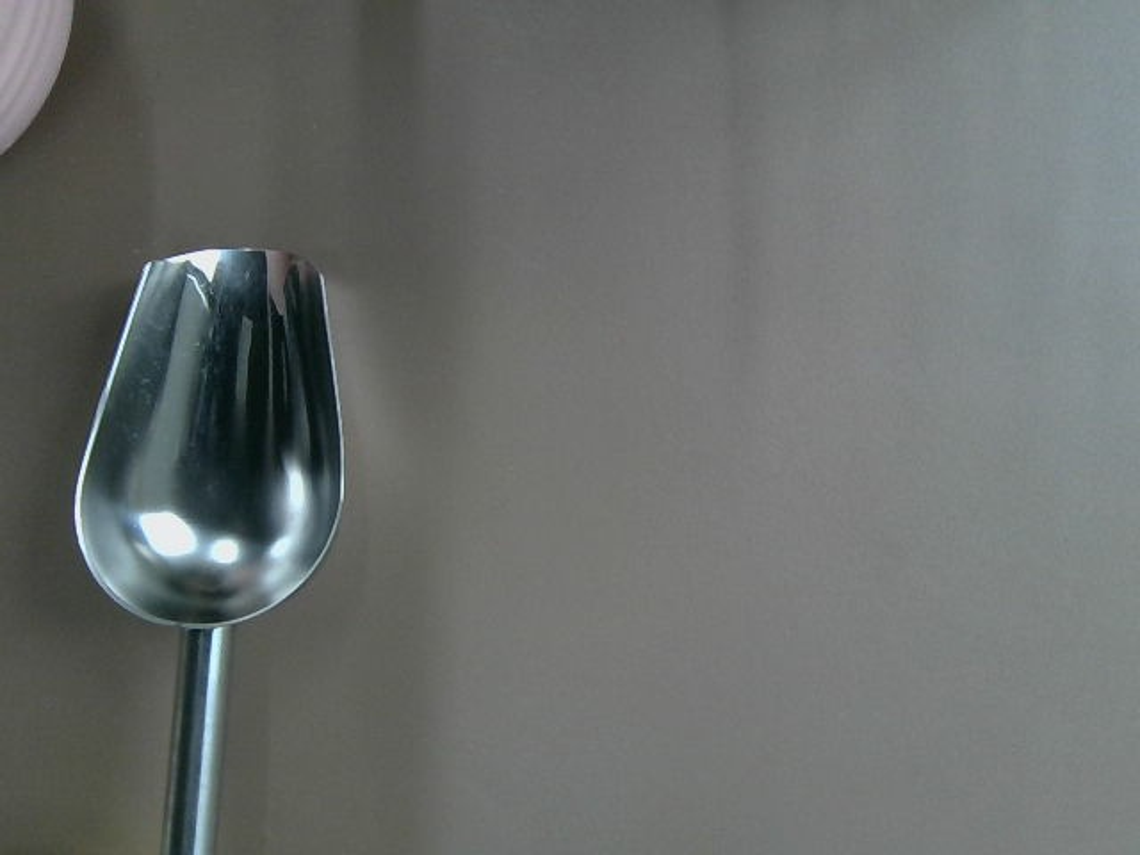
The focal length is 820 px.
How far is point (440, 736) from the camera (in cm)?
34.6
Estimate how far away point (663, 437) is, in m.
0.343
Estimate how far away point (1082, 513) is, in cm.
34.5
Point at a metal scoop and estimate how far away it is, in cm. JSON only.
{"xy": [211, 476], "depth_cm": 31.4}
